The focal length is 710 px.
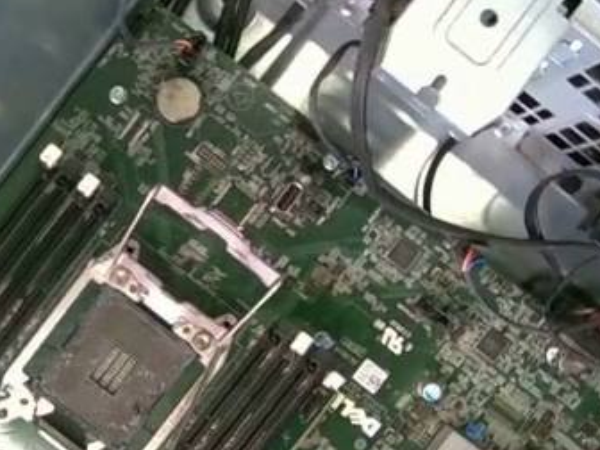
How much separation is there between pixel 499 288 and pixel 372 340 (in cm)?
6.3

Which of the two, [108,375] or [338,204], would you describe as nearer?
[108,375]

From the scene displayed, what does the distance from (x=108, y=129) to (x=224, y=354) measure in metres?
0.115

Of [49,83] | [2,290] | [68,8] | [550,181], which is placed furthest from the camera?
[550,181]

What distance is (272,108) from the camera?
1.074 feet

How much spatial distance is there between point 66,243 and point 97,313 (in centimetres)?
3.4

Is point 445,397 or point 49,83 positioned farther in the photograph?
point 445,397

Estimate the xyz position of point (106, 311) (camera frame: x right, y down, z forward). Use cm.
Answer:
(-8.7, 3.9, 30.8)

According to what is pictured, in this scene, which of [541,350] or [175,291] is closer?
[175,291]

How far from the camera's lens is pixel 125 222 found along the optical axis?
0.315 metres

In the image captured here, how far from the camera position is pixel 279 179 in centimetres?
32.6

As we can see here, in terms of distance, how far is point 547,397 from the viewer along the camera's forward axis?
339 mm

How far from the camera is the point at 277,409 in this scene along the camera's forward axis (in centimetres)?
31.4

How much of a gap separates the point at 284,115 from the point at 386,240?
0.073 m

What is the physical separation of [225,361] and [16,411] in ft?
0.320

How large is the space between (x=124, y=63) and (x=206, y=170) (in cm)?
6.1

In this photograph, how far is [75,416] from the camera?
11.93 inches

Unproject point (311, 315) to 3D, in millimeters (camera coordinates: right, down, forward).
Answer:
(5, 41, 325)

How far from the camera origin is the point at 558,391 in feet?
1.114

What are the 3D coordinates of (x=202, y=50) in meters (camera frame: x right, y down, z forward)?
(-0.045, -0.079, 0.324)

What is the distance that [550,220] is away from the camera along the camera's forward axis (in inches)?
14.06

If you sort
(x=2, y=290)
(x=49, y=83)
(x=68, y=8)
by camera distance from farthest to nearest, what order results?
(x=2, y=290), (x=49, y=83), (x=68, y=8)

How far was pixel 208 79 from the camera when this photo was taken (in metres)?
0.323
